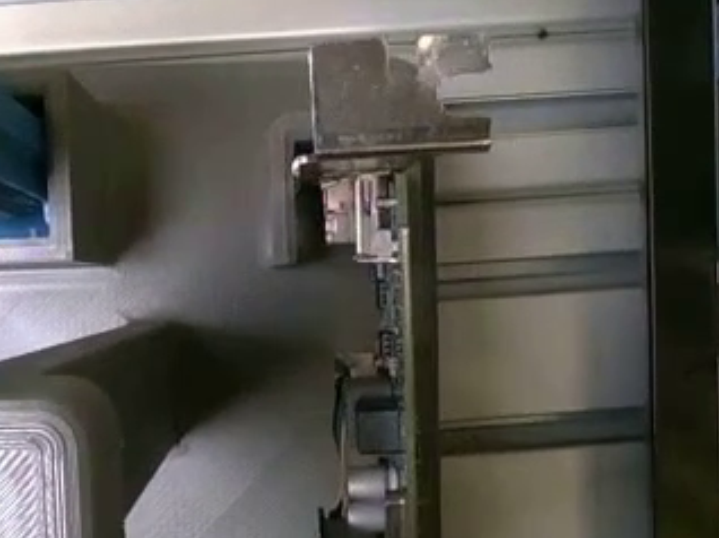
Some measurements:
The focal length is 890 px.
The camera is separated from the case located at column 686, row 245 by 0.21 metres.
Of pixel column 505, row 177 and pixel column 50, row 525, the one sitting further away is pixel column 505, row 177.
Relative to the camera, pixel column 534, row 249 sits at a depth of 0.23 metres.
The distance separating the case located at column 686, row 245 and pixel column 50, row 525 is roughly 0.17 metres.
